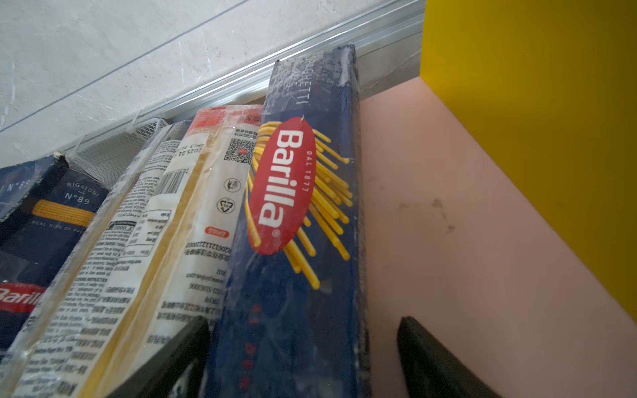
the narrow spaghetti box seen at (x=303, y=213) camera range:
9.4 centimeters
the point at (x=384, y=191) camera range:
14.1 centimeters
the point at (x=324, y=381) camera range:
6.6 centimeters
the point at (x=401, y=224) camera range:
12.7 centimeters
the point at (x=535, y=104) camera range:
9.3 centimeters
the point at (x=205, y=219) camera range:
13.1 centimeters
